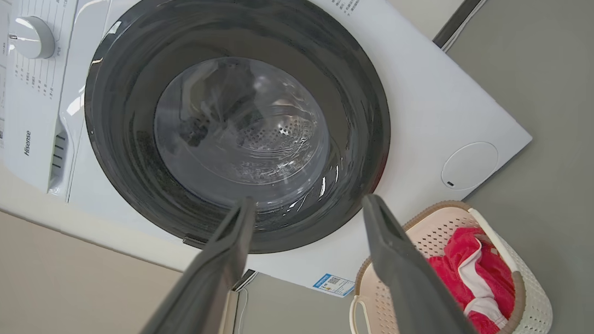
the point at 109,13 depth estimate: 38.0 centimeters
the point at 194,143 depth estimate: 53.1 centimeters
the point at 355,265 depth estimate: 69.1 centimeters
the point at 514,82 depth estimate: 61.8 centimeters
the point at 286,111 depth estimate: 50.3 centimeters
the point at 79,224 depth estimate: 120.6 centimeters
